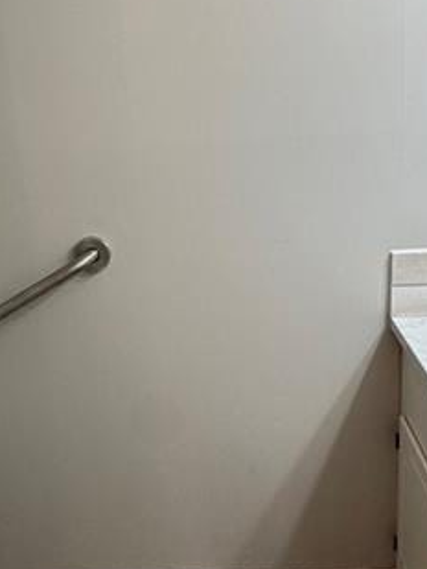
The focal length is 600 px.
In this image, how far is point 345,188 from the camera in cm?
133

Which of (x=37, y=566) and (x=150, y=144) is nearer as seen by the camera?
(x=150, y=144)

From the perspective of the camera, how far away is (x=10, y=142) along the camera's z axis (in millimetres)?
1307

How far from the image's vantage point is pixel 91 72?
1249mm

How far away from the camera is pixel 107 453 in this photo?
5.16 ft

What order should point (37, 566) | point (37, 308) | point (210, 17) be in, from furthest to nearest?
point (37, 566) > point (37, 308) > point (210, 17)

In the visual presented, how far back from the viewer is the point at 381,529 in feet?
5.38

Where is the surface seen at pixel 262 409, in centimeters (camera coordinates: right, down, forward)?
(12, 29, 152)

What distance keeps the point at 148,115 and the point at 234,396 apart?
2.32ft

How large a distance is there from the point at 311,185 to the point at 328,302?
284 mm

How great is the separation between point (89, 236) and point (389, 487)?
98 centimetres

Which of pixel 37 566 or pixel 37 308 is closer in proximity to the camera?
pixel 37 308

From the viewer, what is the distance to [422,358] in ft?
4.11

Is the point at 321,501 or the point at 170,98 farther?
the point at 321,501

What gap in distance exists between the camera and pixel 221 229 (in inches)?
53.8

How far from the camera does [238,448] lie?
1.56 m

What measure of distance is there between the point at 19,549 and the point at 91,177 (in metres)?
1.01

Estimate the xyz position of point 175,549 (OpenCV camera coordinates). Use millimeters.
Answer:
(-98, 669, 1666)

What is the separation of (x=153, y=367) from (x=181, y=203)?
409 mm

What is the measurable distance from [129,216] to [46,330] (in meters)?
0.34

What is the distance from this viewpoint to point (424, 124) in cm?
128

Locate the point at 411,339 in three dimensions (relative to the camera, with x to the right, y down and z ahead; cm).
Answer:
(43, 11, 132)

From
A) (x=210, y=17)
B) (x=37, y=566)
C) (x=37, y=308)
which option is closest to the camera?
(x=210, y=17)
